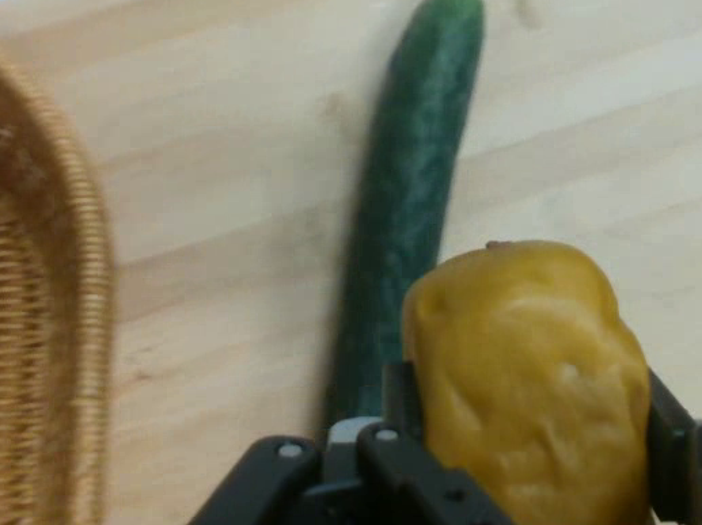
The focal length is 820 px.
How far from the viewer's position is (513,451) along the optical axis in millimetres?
141

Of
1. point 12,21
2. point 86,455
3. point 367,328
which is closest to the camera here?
point 86,455

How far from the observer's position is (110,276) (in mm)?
280

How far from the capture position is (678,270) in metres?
0.350

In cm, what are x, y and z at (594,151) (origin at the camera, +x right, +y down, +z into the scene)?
(10.7, -4.9, 35.9)

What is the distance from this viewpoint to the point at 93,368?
0.269 meters

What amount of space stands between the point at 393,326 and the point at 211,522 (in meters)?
0.202

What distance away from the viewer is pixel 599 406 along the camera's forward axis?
14.3 centimetres

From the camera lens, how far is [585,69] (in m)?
0.366

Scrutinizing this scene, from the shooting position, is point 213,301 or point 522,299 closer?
point 522,299

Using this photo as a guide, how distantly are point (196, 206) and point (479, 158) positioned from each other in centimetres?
12.6

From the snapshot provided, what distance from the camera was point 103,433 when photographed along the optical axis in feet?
0.875

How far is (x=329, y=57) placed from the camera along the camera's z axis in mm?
369

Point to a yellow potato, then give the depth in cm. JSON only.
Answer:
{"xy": [530, 379], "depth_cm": 14.4}

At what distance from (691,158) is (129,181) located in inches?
9.68

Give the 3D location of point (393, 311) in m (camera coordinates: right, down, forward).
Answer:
(0.016, 0.018, 0.309)

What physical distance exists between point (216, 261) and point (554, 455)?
9.30 inches

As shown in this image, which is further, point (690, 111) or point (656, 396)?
point (690, 111)
